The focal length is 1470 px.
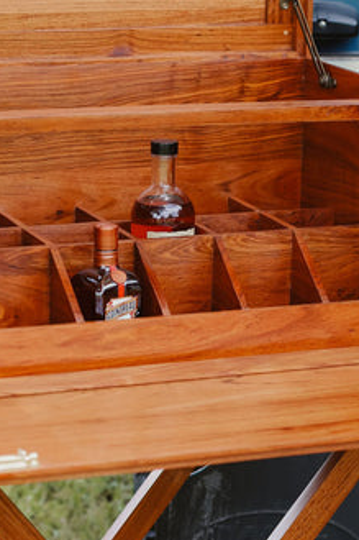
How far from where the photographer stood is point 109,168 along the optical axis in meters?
2.72

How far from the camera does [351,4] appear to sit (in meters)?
2.97

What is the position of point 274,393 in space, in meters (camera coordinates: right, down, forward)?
(0.14, 0.18, 2.15)

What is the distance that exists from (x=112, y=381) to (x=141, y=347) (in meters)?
0.11

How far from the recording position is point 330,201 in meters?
2.74

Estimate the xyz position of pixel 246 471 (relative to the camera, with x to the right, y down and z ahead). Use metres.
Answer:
(0.14, 0.42, 3.04)

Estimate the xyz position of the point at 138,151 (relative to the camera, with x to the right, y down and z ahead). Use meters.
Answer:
(-0.08, -0.22, 2.73)

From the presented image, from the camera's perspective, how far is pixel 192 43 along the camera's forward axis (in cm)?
270

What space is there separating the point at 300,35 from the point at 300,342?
2.24 feet

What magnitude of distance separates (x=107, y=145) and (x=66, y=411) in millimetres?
780

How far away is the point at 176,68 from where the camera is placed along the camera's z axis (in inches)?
106

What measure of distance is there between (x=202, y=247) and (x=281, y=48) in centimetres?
50

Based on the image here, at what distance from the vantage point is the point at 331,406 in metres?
2.09

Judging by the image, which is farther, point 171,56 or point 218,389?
point 171,56

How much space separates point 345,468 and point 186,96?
2.71 ft

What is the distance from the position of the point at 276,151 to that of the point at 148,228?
419 millimetres

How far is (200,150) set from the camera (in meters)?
2.78

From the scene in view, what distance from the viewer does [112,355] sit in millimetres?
2260

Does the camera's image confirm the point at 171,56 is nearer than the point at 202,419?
No

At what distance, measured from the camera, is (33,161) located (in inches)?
105
